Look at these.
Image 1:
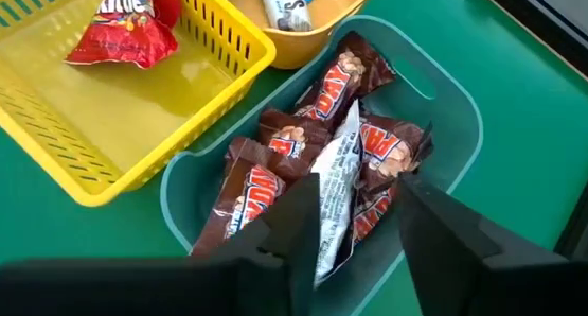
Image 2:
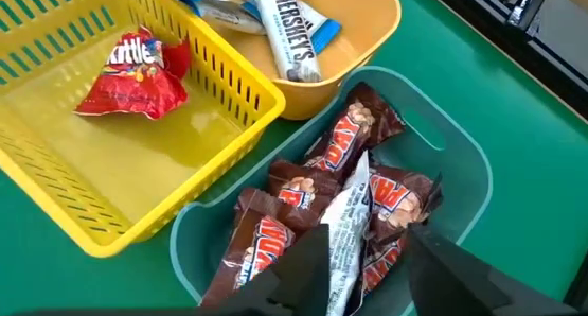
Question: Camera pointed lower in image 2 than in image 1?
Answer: no

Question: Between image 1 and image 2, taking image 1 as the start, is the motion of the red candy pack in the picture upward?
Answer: no

